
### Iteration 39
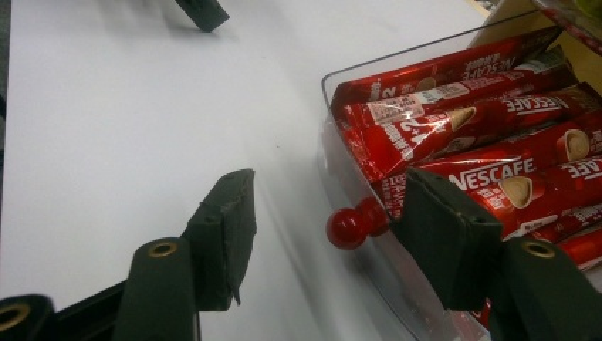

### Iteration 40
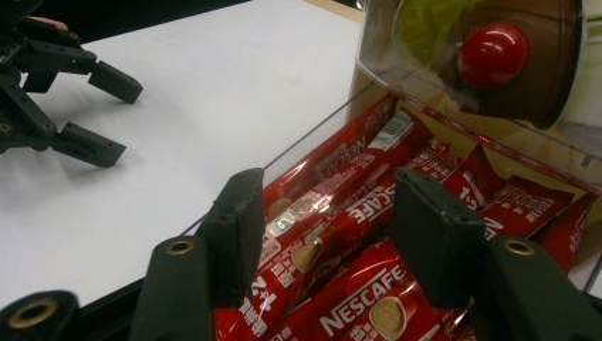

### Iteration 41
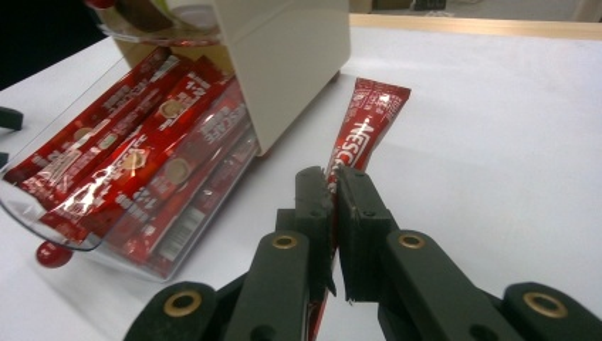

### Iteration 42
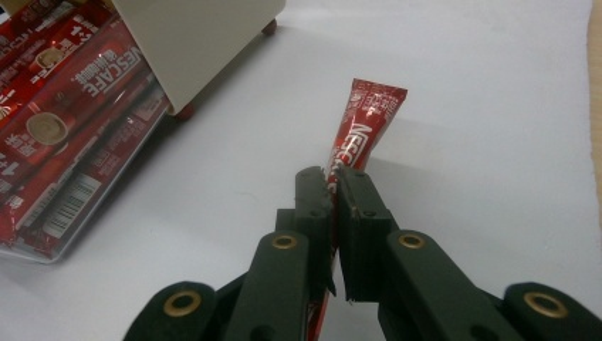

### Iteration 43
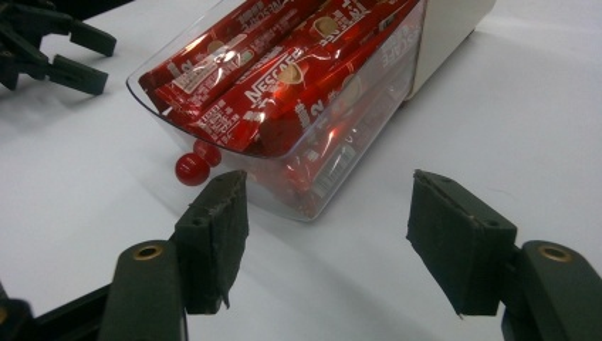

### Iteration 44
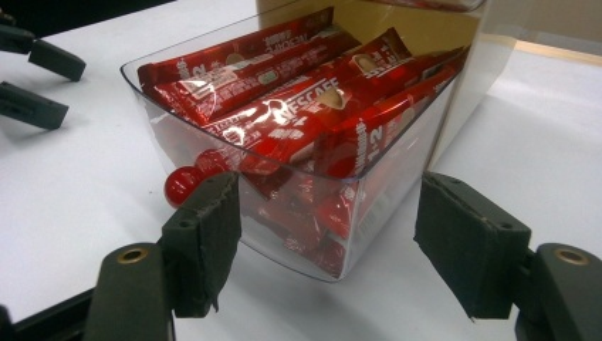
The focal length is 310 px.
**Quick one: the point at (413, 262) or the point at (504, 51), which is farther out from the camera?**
point at (504, 51)

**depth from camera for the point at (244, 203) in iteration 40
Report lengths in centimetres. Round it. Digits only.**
7

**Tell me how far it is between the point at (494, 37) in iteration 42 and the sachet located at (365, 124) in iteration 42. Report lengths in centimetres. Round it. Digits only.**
18

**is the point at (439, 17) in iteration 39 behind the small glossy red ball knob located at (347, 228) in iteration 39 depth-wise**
Yes

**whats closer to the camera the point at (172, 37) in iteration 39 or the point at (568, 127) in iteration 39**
point at (568, 127) in iteration 39

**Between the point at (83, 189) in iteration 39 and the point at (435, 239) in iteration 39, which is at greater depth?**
point at (83, 189) in iteration 39

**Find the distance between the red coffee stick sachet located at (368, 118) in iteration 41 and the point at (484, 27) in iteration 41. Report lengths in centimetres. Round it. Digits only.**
32

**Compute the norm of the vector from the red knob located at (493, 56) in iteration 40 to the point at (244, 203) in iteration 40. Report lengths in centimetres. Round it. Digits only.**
8

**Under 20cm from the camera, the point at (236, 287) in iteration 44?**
Yes

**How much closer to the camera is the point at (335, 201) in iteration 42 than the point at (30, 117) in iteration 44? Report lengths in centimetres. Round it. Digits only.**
13

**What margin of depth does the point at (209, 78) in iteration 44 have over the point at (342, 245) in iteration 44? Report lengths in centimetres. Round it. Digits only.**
8

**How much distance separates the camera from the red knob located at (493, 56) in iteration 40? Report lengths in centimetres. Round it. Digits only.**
8

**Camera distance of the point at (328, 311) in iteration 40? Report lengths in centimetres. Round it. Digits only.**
12

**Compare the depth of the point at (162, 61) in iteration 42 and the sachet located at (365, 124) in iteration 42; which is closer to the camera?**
sachet located at (365, 124) in iteration 42

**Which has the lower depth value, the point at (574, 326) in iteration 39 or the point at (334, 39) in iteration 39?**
point at (574, 326) in iteration 39

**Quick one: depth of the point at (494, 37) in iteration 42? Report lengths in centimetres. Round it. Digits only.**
23

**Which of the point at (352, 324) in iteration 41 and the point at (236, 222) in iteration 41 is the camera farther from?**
point at (236, 222) in iteration 41

